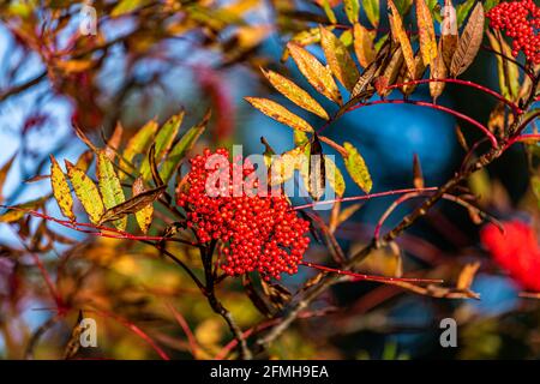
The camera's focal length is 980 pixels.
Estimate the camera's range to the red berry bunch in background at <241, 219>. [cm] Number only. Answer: 61.6
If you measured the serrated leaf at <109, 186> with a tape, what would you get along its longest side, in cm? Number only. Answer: 5.3
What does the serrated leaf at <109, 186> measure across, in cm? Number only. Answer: 1.4
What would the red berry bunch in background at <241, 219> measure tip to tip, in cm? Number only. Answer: 9.3
